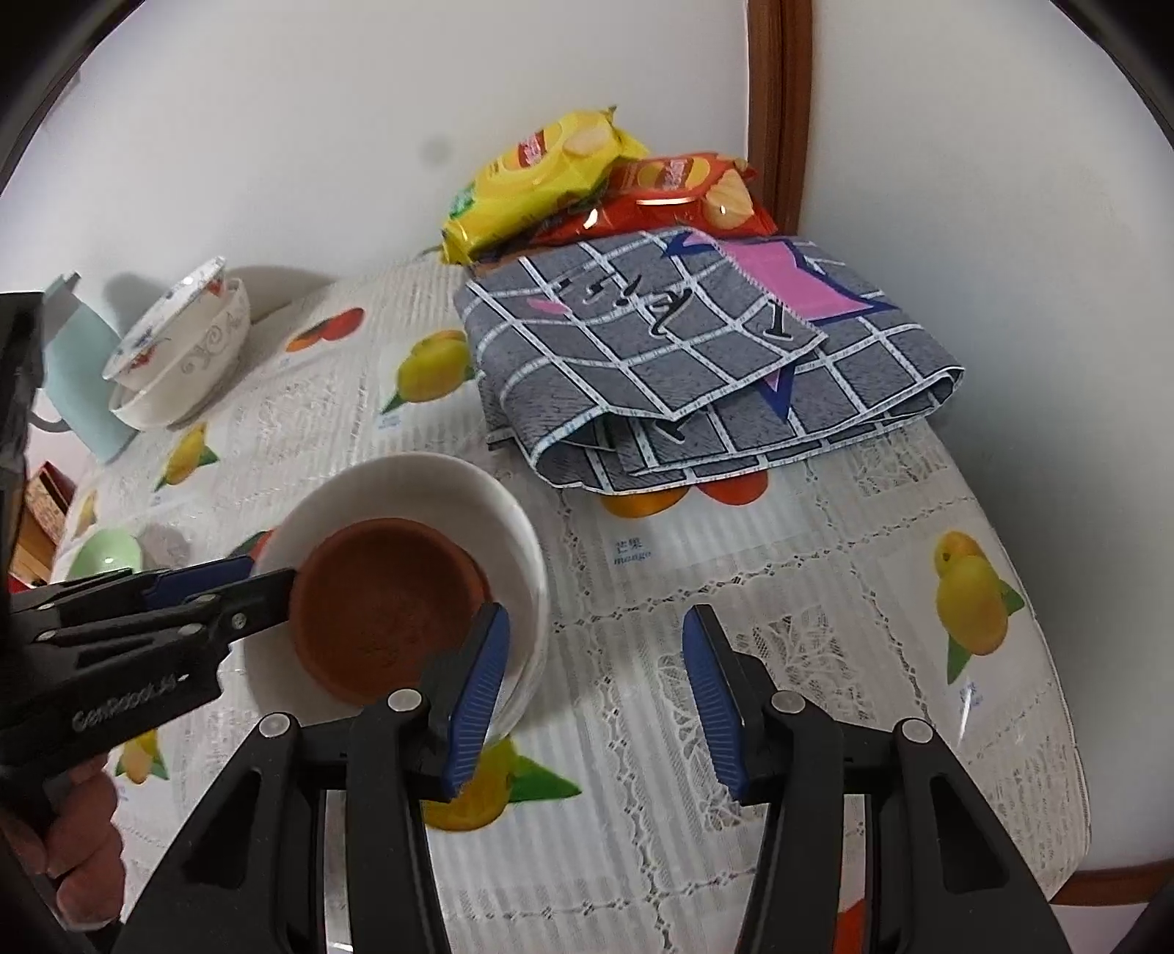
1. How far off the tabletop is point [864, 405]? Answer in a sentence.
Its height is 2.5cm.
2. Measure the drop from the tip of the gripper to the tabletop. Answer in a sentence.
The tips are 5.1cm up.
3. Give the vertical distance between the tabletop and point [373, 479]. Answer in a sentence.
It's 5.3cm up.
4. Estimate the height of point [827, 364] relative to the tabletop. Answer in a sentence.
Its height is 2.4cm.
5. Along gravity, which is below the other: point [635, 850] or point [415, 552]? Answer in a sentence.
It's point [635, 850].
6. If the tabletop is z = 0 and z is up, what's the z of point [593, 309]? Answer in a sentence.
Its height is 3.2cm.
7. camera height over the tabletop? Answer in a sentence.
It's 18.0cm up.
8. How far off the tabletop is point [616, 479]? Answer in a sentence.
Its height is 2.0cm.
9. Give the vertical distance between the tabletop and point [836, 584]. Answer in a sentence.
It's 0.0cm up.
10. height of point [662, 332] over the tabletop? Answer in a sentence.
It's 2.8cm up.
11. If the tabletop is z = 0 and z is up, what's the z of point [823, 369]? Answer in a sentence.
Its height is 2.3cm.
